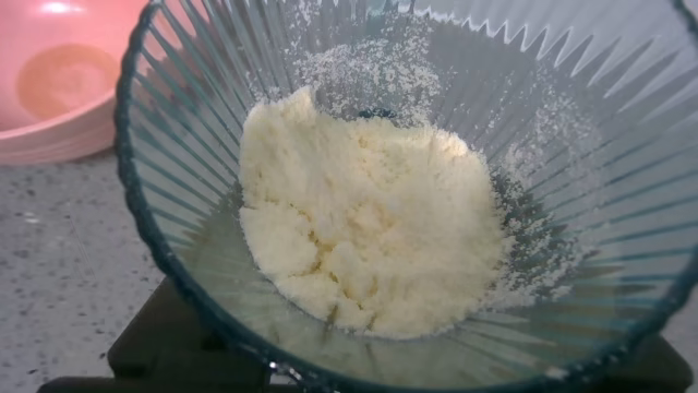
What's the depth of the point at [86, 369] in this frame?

6.6 in.

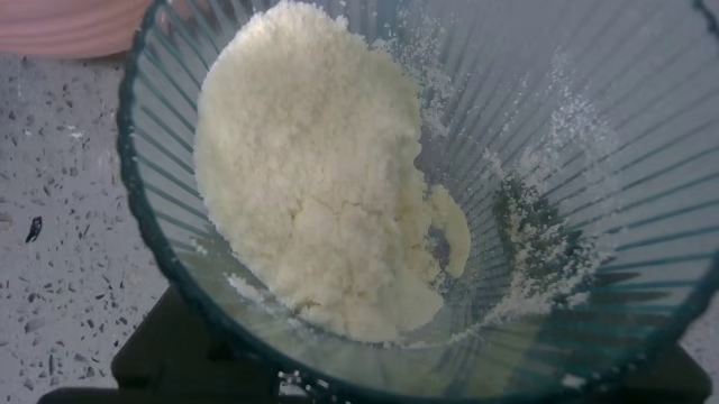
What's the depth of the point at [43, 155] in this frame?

6.2 in.

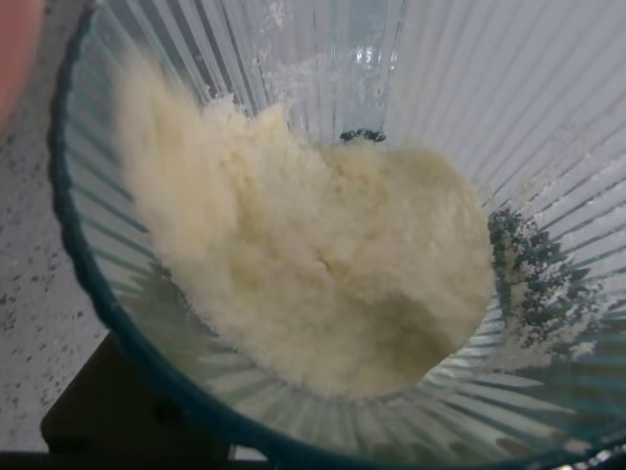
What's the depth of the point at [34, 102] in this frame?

6.6 in.

